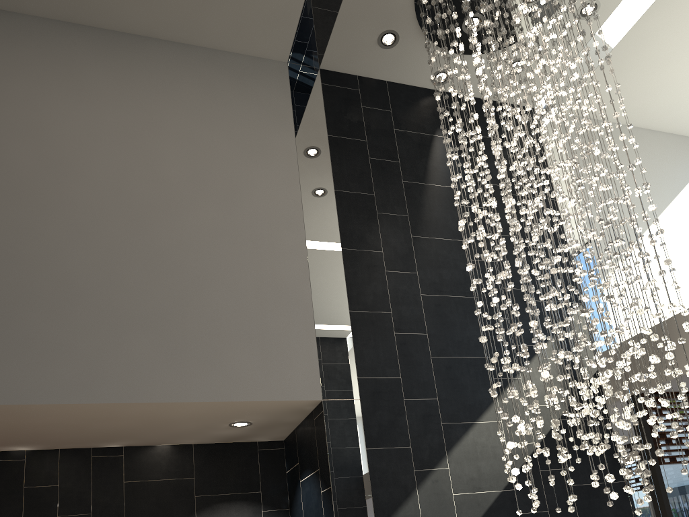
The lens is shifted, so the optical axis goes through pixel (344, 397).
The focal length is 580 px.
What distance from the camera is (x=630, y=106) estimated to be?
6171 millimetres

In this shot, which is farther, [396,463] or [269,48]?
[269,48]

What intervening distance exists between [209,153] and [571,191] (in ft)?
9.06

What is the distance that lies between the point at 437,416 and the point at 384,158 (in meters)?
2.39

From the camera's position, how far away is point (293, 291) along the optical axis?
4.49 metres

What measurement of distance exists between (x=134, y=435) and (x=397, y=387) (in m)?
2.16

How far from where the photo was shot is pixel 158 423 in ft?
14.4

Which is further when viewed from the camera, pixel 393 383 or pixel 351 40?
pixel 351 40

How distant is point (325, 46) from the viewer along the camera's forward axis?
5044 millimetres

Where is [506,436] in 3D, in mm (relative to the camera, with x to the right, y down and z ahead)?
(1320, 314, 4715)

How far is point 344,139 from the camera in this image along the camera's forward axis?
16.7ft

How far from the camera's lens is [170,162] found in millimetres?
4482

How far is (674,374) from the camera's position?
3152mm

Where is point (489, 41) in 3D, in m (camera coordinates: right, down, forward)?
(1.00, -2.46, 4.01)

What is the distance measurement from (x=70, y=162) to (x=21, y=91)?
665mm

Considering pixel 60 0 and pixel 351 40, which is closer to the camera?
pixel 60 0

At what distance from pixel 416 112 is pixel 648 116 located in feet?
9.25

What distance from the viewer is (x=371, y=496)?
4190mm

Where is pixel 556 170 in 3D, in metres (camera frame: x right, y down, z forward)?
(1.32, -1.41, 3.61)

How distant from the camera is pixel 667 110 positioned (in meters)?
6.30

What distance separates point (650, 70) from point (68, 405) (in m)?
6.13
